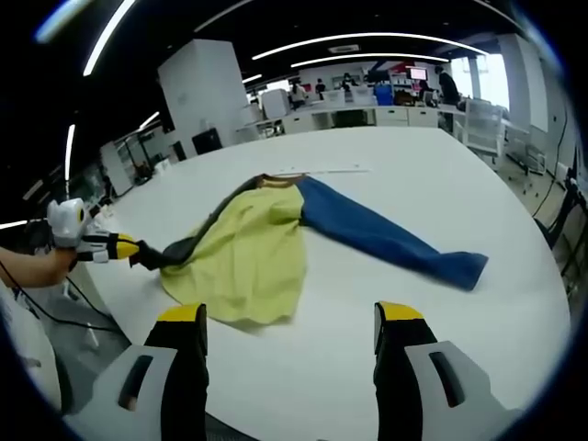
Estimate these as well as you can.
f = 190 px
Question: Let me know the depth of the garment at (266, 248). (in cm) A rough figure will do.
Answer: Approximately 32 cm.

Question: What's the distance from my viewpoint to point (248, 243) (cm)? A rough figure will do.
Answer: About 33 cm from the camera.

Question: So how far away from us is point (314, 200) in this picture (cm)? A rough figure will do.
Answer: Maybe 39 cm.

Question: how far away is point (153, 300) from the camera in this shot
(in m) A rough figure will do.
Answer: 0.27 m or so.

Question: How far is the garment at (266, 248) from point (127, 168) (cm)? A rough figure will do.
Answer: Roughly 629 cm in a straight line.

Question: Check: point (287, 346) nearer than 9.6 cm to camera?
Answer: no

